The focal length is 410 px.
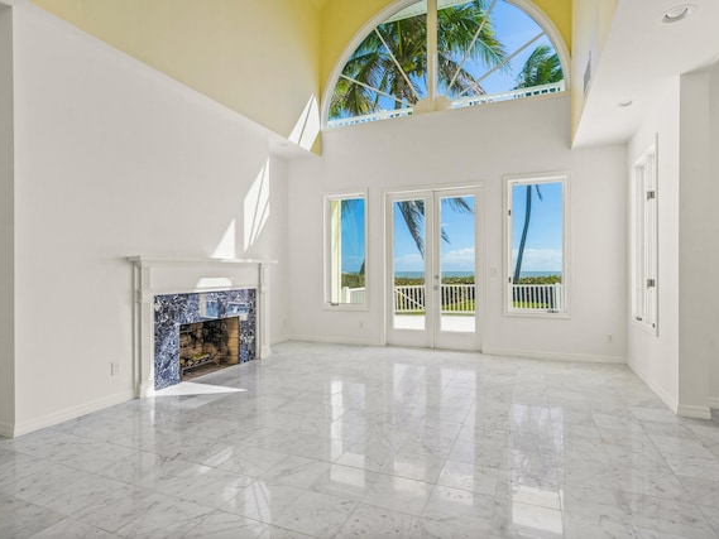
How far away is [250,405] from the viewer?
12.1ft

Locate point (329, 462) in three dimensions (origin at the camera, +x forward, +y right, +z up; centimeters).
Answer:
(256, -19, -120)

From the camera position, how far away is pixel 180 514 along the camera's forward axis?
6.69 feet

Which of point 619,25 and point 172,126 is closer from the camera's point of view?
point 619,25

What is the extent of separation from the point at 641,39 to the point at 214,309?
468 centimetres

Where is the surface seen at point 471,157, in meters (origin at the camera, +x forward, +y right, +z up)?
(5.84, 1.60, 1.60)

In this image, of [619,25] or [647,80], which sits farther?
[647,80]

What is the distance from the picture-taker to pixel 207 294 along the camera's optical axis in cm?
478

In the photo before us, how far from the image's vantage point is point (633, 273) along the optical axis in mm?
4801

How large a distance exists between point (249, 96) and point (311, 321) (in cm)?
348

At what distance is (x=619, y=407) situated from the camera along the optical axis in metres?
3.53

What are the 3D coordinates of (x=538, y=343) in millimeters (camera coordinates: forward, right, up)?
(5473, 2400, -997)

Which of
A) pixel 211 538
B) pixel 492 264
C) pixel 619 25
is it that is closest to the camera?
pixel 211 538

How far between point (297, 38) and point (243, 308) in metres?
4.10

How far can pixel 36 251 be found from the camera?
3.19 meters

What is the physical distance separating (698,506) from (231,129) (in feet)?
17.9

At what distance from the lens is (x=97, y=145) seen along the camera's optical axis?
365 centimetres

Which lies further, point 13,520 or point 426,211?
point 426,211

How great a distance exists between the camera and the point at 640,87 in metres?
3.57

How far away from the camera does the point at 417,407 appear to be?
3.58 meters

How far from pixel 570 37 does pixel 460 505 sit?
5812 mm

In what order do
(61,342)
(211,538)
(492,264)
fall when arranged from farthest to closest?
(492,264) → (61,342) → (211,538)

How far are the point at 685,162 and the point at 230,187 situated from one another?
466 cm
